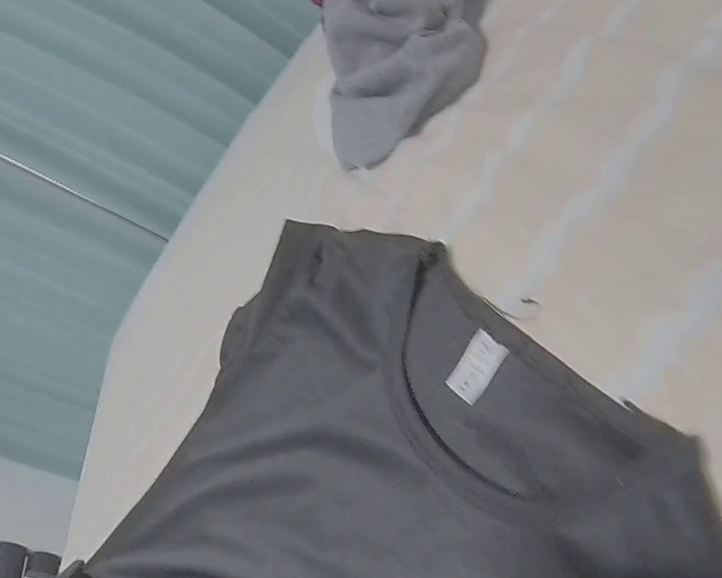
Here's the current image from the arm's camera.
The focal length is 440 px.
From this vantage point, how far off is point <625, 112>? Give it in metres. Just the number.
0.223
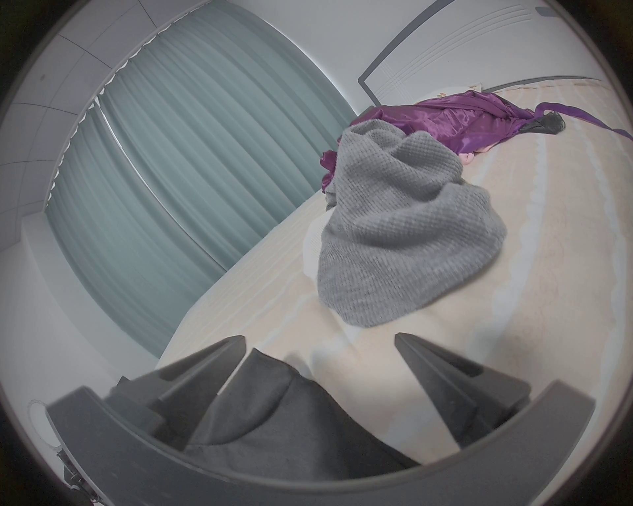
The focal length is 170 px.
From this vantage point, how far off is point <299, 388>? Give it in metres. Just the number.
0.102
